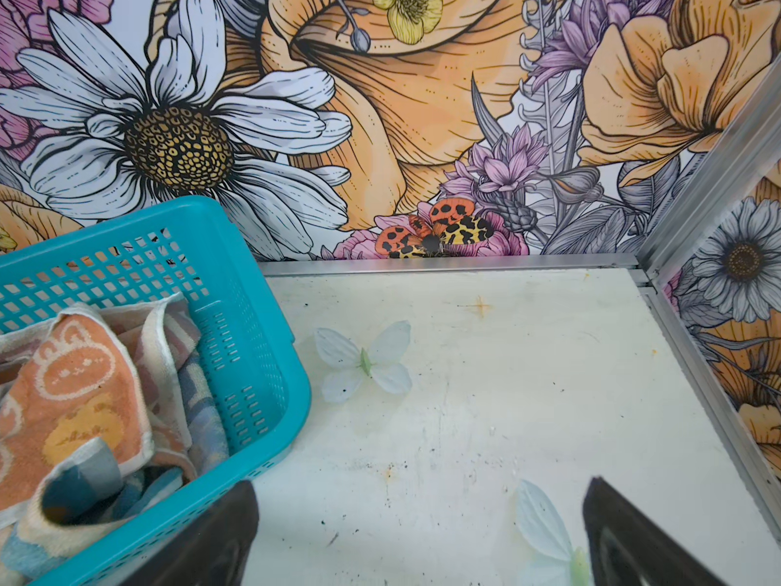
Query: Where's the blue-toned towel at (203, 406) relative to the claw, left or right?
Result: left
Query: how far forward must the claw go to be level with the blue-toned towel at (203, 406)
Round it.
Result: about 17 centimetres
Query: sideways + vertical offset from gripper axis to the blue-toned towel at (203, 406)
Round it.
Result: left by 20 centimetres, down by 12 centimetres
